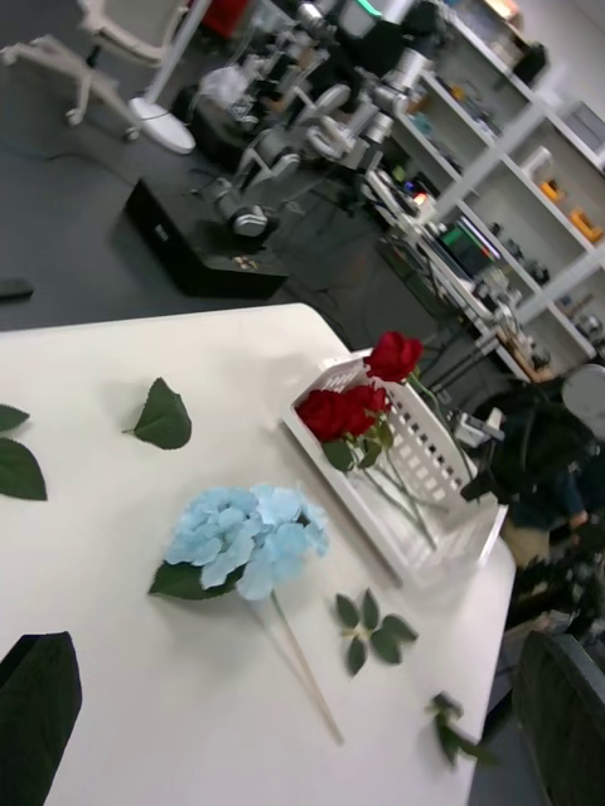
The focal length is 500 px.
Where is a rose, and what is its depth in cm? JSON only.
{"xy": [327, 416], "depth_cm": 74.3}
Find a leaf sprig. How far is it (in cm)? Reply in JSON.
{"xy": [387, 636], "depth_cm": 62.8}
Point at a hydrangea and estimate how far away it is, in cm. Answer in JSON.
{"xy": [271, 535], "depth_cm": 47.3}
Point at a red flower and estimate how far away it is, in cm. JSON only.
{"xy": [393, 357], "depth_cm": 79.1}
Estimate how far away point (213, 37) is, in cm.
509.9
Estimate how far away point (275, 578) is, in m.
0.470
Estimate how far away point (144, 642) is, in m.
0.431
